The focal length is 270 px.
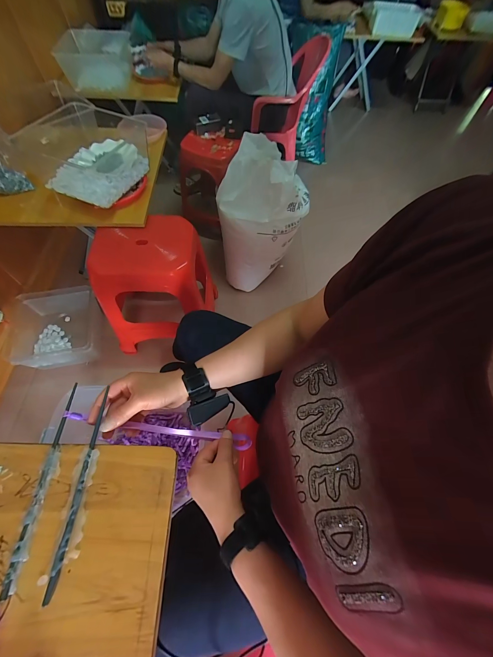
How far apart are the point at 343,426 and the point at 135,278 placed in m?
0.777

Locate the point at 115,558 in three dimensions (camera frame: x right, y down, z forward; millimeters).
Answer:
(-152, 266, 314)

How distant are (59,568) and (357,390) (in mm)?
380

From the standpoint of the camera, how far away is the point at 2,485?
344mm

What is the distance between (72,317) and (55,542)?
3.788ft

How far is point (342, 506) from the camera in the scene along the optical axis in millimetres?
207

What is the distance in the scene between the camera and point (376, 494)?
191 mm

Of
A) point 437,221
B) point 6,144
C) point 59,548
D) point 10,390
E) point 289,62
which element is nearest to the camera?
point 437,221

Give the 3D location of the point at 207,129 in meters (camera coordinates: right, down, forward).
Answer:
(-0.185, -0.952, 1.301)

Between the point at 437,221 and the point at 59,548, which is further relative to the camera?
the point at 59,548

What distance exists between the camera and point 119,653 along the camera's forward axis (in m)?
0.278

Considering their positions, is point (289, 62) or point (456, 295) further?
point (289, 62)

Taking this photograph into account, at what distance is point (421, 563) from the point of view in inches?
6.33

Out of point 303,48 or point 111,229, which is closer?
point 111,229

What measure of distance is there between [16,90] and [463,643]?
6.383 ft

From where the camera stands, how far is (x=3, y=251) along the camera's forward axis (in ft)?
3.546

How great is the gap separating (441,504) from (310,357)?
0.484 ft

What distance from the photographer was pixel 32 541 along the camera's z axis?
0.316 meters

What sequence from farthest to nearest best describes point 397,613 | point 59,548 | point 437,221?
1. point 59,548
2. point 437,221
3. point 397,613

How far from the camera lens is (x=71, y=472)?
0.353 meters

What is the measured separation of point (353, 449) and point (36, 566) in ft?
1.234

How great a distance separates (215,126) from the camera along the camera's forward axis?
4.275ft

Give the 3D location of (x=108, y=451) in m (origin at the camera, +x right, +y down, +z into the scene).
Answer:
(-0.186, 0.166, 0.366)
